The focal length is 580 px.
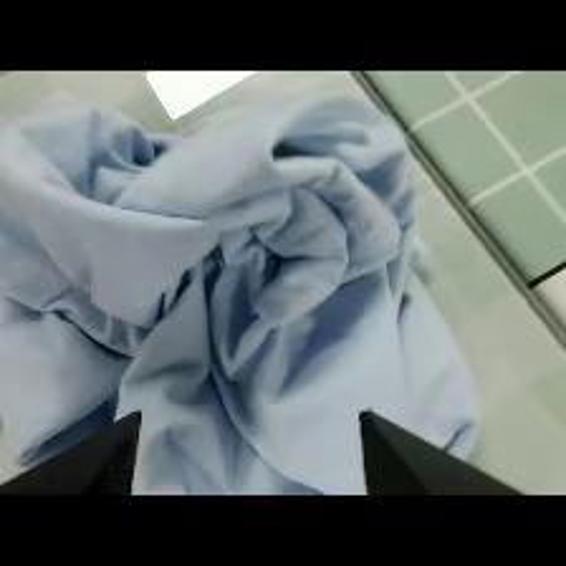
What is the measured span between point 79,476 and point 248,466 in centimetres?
14.4

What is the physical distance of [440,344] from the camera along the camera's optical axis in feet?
0.895

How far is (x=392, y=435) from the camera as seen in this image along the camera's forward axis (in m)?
0.172

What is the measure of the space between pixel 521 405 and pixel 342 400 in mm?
81

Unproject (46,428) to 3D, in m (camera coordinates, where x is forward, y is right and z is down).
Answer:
(0.284, -0.097, 0.056)

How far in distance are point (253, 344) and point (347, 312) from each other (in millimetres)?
48

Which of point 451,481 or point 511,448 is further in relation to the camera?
point 511,448

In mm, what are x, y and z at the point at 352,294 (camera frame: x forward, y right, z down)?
(280, 52, -10)

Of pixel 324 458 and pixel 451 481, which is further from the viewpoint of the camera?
pixel 324 458

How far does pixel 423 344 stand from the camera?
27.4 centimetres

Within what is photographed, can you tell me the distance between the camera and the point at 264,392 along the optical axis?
10.83 inches

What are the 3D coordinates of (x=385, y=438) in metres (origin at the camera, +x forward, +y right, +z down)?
(0.170, 0.041, 0.036)

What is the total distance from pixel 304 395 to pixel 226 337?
4.6 cm

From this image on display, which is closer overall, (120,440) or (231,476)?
(120,440)

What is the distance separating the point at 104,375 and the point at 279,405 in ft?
0.285

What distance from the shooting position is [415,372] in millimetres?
272

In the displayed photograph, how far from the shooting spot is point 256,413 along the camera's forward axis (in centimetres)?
27.5

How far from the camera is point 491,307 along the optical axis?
27.6 centimetres

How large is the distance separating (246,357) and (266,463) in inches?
2.01

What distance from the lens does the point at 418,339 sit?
275 mm

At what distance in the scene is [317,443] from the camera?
0.272 metres
